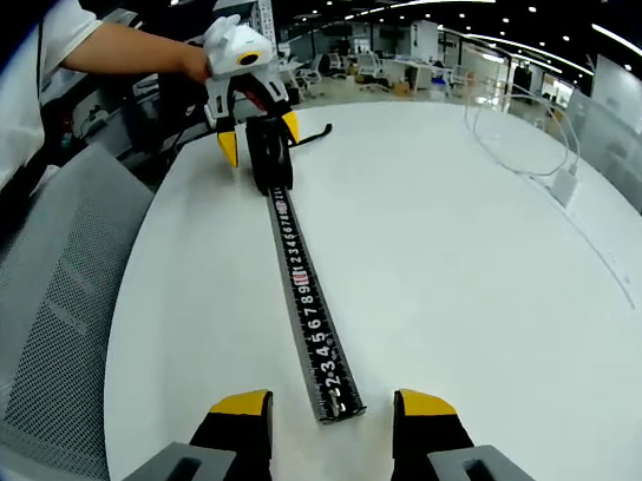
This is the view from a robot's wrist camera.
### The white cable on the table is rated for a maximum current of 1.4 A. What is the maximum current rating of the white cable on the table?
1.4 A

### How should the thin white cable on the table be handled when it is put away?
It should be coiled loosely, without sharp bends or pulling.

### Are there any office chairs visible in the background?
Yes, there are.

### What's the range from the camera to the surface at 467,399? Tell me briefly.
The surface at 467,399 sits about 11.5 cm away.

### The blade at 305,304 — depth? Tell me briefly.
Looks like 16.6 cm.

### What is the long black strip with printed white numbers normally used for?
It is normally used for measuring lengths and distances.

